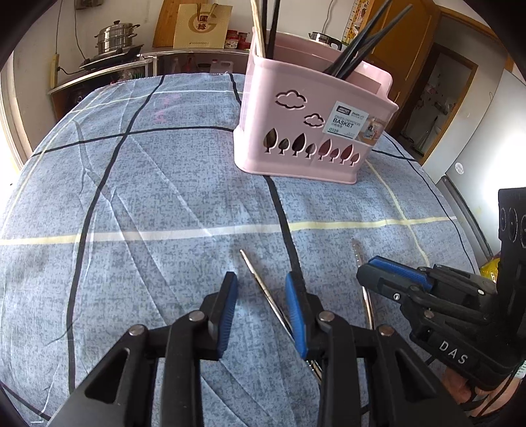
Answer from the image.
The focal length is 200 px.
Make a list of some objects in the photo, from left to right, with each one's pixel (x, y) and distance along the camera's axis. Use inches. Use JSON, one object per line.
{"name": "pink plastic basket", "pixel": [298, 120], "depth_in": 6.0}
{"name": "metal chopstick", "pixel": [314, 367], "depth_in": 4.0}
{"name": "metal chopstick", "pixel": [367, 303], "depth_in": 5.2}

